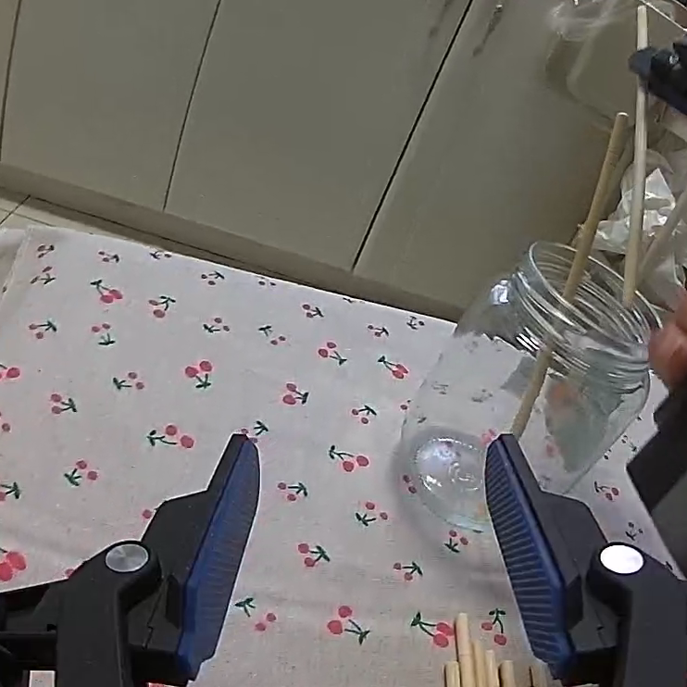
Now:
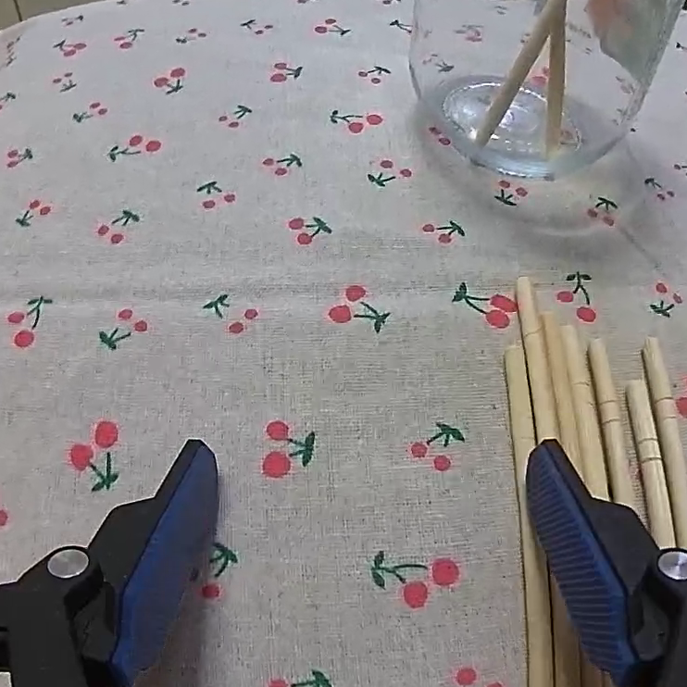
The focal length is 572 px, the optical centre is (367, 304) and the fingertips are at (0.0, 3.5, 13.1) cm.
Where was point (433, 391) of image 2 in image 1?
out of view
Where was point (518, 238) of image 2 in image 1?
[459, 580]
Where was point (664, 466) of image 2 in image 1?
out of view
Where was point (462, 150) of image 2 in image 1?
[424, 500]
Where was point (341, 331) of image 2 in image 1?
[335, 640]
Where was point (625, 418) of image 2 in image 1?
out of view
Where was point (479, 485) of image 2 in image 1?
out of view
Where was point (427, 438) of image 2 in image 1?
out of view
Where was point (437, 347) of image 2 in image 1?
[399, 659]
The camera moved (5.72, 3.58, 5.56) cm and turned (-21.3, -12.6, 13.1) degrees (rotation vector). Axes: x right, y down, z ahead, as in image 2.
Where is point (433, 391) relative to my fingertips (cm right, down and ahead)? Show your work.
In image 1: out of view, so can't triangulate
Depth ≈ 14.2 cm
Right of the camera = (x - centre x) · depth / focal length = (433 - 367) · 14.2 / 572 = 1.6 cm
Down from the camera = (y - centre y) · depth / focal length = (391 - 304) · 14.2 / 572 = 2.2 cm
From the fingertips = (right, down, depth) - fingertips = (1.6, 2.2, 14.2) - (0.0, 3.5, 13.1) = (1.6, -1.3, 1.1) cm
Would the fingertips close on that exact spot? maybe
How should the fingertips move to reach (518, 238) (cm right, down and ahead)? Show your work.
In image 1: (459, 580)
Lens distortion: too large to triangulate
Depth ≈ 17.3 cm
Right of the camera ≈ 4.7 cm
Down from the camera ≈ -2.1 cm
From the fingertips = (right, down, depth) - fingertips = (4.7, -2.1, 17.3) - (0.0, 3.5, 13.1) = (4.7, -5.6, 4.2) cm
Would the fingertips close on that exact spot? no
